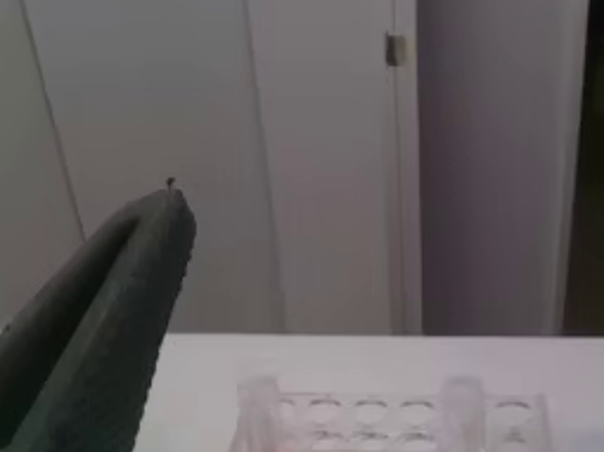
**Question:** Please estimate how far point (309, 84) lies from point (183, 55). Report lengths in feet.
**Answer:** About 0.9 feet.

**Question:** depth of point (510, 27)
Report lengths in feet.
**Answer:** I'd say 4.0 feet.

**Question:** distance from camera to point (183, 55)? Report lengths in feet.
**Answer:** Somewhere near 4.8 feet.

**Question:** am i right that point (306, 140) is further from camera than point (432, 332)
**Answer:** no

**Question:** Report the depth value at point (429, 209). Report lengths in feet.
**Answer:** 4.9 feet or so.

